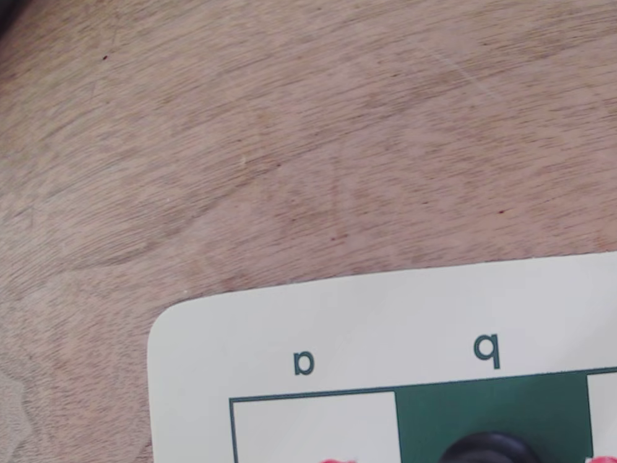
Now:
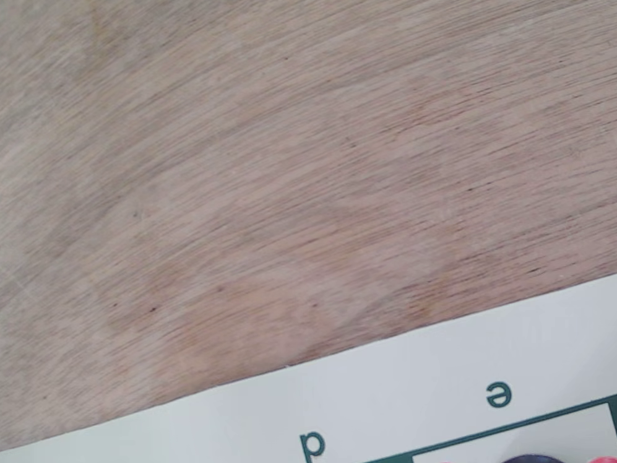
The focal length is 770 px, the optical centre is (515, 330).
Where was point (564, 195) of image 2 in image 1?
out of view
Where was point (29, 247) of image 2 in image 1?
[488, 39]
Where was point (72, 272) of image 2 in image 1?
[565, 79]
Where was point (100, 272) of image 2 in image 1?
[612, 88]
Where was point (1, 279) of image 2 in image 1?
[431, 66]
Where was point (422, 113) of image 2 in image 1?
out of view
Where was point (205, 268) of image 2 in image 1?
out of view
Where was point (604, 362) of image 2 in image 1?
out of view
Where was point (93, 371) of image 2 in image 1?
[594, 193]
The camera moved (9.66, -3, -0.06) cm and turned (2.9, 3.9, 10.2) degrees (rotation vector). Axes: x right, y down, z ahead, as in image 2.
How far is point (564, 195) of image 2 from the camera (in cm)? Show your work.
In image 1: out of view, so can't triangulate
Depth ~ 14.6 cm
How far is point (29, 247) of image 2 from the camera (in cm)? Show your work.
In image 1: (488, 39)
Lens distortion: too large to triangulate
Depth ~ 15.4 cm
